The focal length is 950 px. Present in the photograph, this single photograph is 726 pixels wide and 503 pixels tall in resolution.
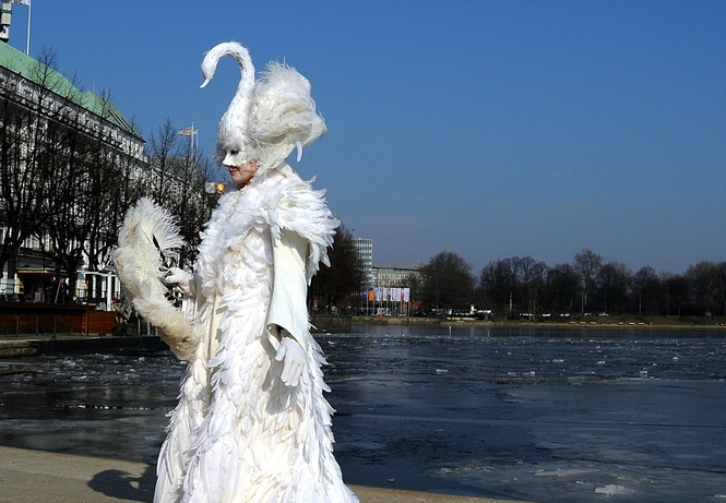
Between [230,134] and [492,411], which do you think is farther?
[492,411]

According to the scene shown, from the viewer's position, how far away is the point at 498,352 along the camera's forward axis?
36.5m

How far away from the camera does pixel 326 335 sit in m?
61.1

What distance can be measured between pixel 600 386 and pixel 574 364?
28.0 feet

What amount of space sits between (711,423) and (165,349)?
2612cm

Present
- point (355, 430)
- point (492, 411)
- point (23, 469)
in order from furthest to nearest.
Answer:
point (492, 411), point (355, 430), point (23, 469)

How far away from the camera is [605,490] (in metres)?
7.85

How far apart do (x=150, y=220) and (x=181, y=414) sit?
1024 millimetres

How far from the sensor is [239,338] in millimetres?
4502

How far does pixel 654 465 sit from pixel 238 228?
6.34 m

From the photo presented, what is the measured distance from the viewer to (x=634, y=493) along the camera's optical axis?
304 inches

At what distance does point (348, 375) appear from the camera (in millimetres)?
22700

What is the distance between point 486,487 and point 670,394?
36.9 feet

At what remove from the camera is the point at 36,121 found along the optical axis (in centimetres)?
4137

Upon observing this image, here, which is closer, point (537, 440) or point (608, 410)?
point (537, 440)

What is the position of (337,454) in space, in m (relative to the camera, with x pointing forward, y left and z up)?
(10.08, 0.27, -2.17)

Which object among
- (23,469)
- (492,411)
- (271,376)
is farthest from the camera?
(492,411)

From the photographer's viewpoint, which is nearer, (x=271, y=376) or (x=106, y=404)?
(x=271, y=376)

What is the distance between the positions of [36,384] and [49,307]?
22772 millimetres

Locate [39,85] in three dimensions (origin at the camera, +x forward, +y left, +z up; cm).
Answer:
(4181, 1403, 719)

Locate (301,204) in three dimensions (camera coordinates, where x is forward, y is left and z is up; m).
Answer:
(4.43, 0.28, 0.22)

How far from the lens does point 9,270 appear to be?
1868 inches

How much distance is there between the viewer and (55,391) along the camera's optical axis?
17314 millimetres
